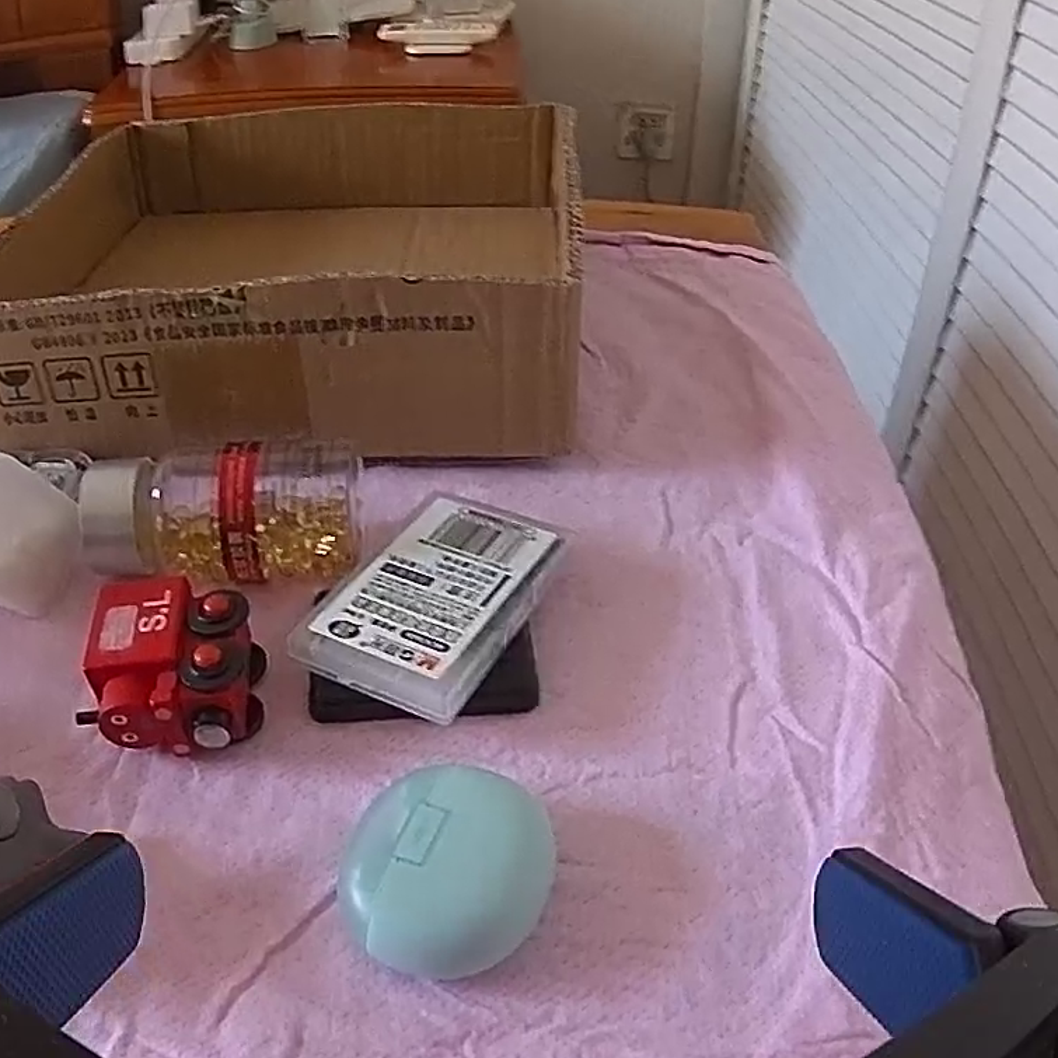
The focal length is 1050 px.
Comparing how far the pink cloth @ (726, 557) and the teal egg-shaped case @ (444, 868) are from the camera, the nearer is the teal egg-shaped case.
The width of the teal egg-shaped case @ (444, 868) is 5.2 centimetres.
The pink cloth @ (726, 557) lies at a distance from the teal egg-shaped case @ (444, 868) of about 17.1 centimetres.
